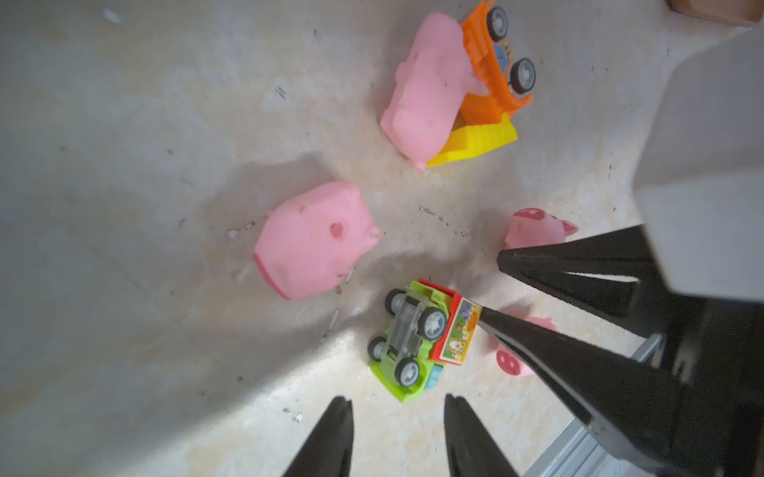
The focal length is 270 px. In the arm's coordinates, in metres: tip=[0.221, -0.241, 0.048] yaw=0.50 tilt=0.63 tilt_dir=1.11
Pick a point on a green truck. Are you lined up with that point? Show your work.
Green truck: pixel (413, 343)
Where the gripper would land if it went straight down: (350, 354)
Offset right in the picture ≈ 0.017 m
Offset up in the picture ≈ 0.011 m
Picture right, in the arm's axes = (cos(yaw), sin(yaw)) = (cos(0.50), sin(0.50)) = (0.878, 0.479)
Picture up, in the arm's axes = (-sin(yaw), cos(yaw)) = (-0.479, 0.878)
Move = offset right · picture right + offset up · picture up = 0.017 · (0.878, 0.479) + 0.011 · (-0.479, 0.878) = (0.010, 0.018) m
Goal = tip + move = (0.221, -0.241) + (0.010, 0.018) = (0.231, -0.223) m
Distance to move = √(0.010² + 0.018²) = 0.021 m
Lined up (within 0.02 m)? 0.021 ≥ 0.02, so no
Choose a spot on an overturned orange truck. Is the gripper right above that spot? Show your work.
Overturned orange truck: pixel (496, 70)
Where the gripper would land if it went straight down: (350, 354)
Offset right in the picture ≈ 0.050 m
Offset up in the picture ≈ 0.115 m
Picture right, in the arm's axes = (cos(yaw), sin(yaw)) = (cos(0.50), sin(0.50)) = (0.878, 0.479)
Picture up, in the arm's axes = (-sin(yaw), cos(yaw)) = (-0.479, 0.878)
Move = offset right · picture right + offset up · picture up = 0.050 · (0.878, 0.479) + 0.115 · (-0.479, 0.878) = (-0.011, 0.125) m
Goal = tip + move = (0.221, -0.241) + (-0.011, 0.125) = (0.210, -0.116) m
Distance to move = √((-0.011)² + 0.125²) = 0.125 m
Lined up (within 0.02 m)? 0.125 ≥ 0.02, so no
